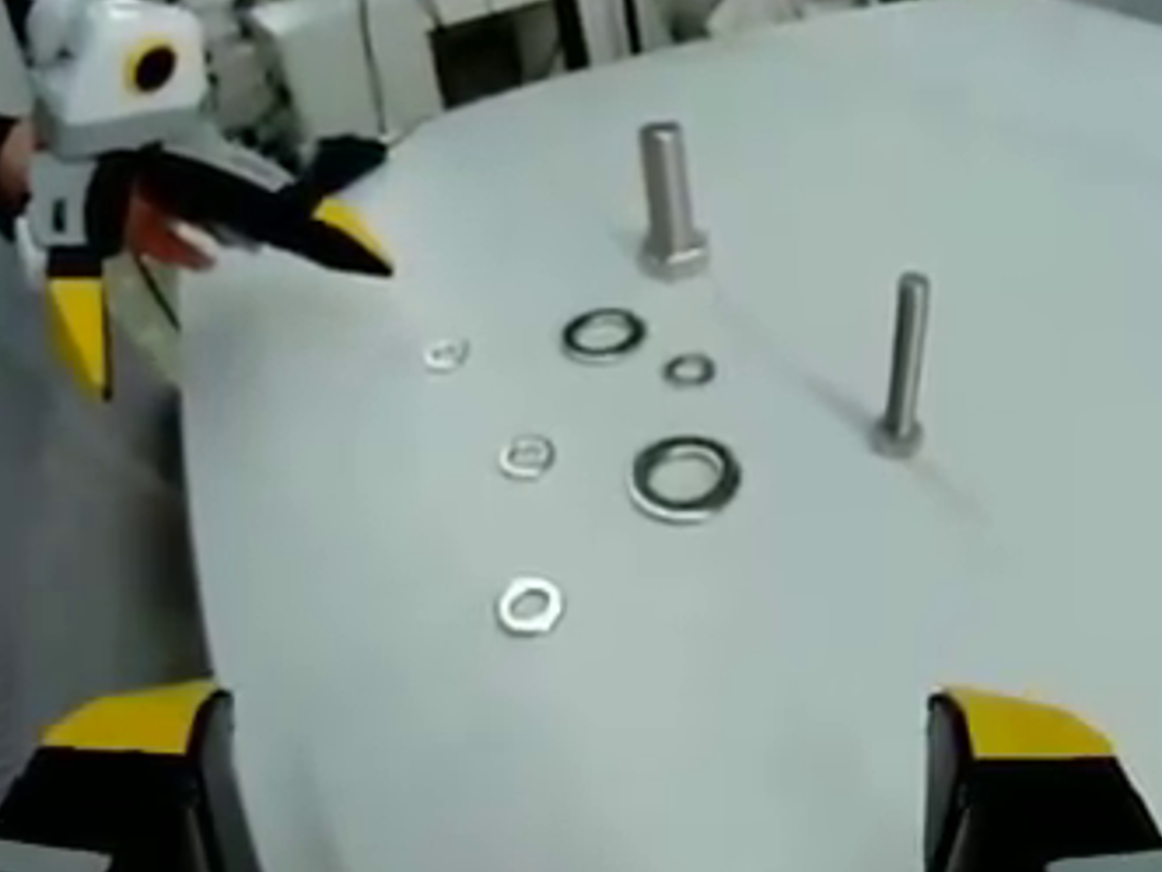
Input: Looking at the washer located at column 666, row 450, how wide is it (m)?
Output: ~0.035 metres.
Input: What's the range from the camera to the washer located at column 666, row 450 (m)?
Output: ~0.245 metres.
